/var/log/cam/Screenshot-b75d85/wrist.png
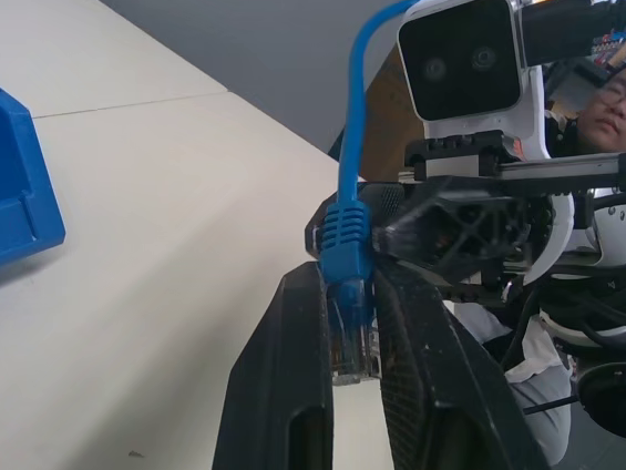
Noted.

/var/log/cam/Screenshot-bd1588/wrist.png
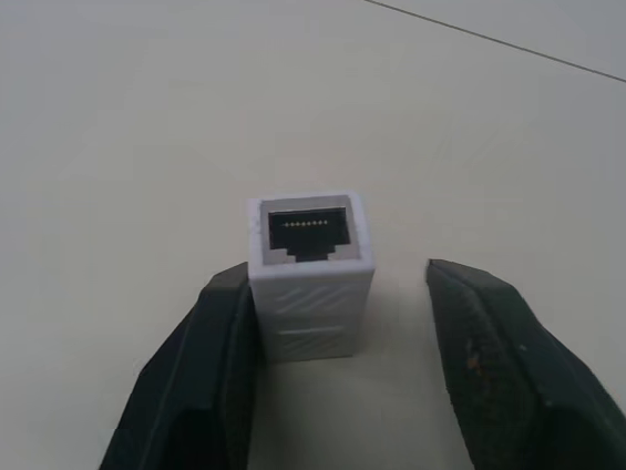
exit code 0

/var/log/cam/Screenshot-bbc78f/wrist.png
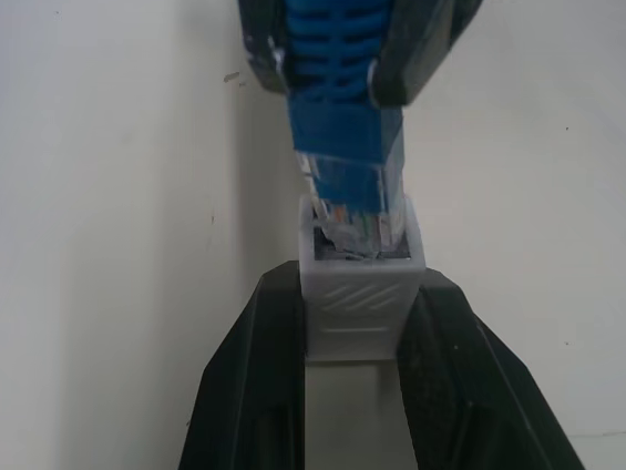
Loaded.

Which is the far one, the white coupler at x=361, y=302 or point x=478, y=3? white coupler at x=361, y=302
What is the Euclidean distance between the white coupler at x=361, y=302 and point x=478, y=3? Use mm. 48
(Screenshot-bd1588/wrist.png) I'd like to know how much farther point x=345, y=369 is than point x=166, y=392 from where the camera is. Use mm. 33
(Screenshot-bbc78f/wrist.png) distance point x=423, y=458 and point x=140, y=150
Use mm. 106
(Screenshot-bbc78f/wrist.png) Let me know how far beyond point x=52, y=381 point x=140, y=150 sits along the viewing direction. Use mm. 30
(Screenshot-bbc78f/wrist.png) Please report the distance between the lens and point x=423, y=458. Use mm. 72
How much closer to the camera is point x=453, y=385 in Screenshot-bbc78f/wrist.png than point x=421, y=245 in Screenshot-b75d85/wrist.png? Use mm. 46
